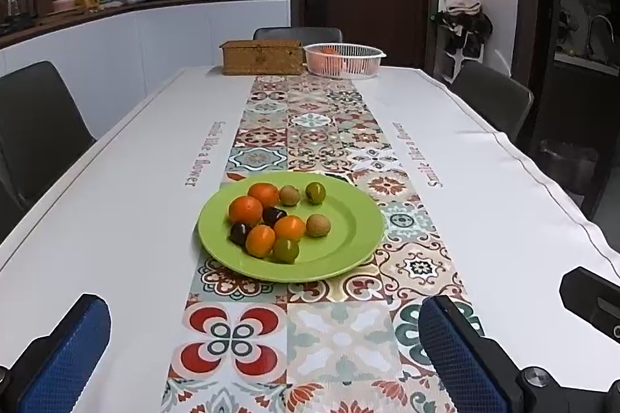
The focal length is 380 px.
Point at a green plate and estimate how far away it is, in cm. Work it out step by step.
Location: (354, 234)
Edges: (197, 227), (383, 227)
Apparent span = 383 - 197 = 186 px
Actual span ≈ 21.6 cm
Depth = focal length * actual span / apparent span = 380 * 21.6 / 186 = 44.1 cm
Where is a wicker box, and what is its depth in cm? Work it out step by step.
Location: (246, 58)
Edges: (223, 57), (303, 57)
Apparent span = 303 - 223 = 80 px
Actual span ≈ 25.3 cm
Depth = focal length * actual span / apparent span = 380 * 25.3 / 80 = 120.2 cm
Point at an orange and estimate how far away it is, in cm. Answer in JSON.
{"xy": [290, 226], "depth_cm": 41.5}
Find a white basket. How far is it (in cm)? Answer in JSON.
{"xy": [337, 61], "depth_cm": 105.4}
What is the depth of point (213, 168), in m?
0.60
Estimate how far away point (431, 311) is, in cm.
10.1
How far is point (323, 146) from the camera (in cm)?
66.2
